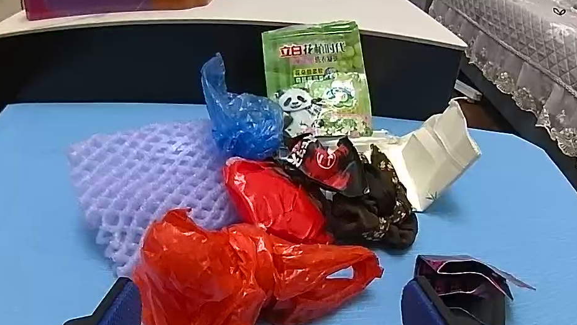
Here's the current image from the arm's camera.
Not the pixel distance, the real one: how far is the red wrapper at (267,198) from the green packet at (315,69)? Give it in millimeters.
It comes to 173 millimeters.

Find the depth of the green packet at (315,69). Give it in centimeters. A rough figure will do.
I'd say 36 centimeters.

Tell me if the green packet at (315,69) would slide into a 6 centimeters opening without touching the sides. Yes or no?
No

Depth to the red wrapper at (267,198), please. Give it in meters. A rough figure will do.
Approximately 0.25 meters.

